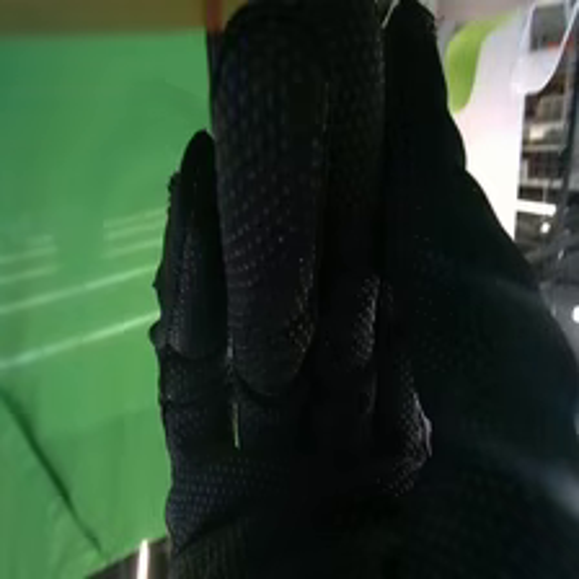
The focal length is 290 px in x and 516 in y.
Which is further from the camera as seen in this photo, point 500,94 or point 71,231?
point 500,94

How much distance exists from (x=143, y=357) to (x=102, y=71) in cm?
60.9

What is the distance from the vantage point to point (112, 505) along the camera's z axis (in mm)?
1215

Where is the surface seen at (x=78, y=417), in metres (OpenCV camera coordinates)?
(-0.838, 0.287, 1.136)

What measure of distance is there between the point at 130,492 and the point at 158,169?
772 mm

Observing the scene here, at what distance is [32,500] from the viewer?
1101mm

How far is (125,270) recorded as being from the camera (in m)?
1.107

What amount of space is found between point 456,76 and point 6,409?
3.004m

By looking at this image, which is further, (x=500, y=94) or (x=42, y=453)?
(x=500, y=94)

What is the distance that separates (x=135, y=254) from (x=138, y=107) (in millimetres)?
305

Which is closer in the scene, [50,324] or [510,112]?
[50,324]

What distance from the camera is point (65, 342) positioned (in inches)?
42.44

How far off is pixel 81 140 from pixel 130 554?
38.51 inches

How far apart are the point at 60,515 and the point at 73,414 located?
239mm

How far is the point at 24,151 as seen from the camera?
95.2 centimetres

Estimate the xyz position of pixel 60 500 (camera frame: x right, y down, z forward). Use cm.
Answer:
(-91.4, 47.1, 114.2)

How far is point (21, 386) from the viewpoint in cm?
104.7

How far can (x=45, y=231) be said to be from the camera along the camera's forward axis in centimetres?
100.3

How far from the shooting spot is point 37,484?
1.103m

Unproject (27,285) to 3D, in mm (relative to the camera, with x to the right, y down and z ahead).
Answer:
(-924, -4, 1008)

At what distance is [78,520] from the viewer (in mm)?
1178
